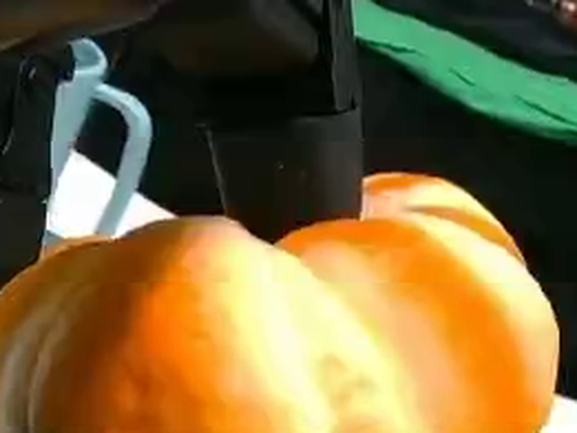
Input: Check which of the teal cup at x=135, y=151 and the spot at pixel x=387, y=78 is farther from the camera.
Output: That would be the spot at pixel x=387, y=78.
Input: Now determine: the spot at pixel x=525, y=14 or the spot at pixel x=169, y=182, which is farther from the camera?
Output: It would be the spot at pixel x=525, y=14.
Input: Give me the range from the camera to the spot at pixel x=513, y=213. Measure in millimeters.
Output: The camera is 653 mm from the spot at pixel x=513, y=213.
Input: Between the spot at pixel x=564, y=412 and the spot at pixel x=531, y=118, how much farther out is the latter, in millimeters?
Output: Around 191 mm deeper.
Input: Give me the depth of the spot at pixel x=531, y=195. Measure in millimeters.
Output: 649 mm or so.
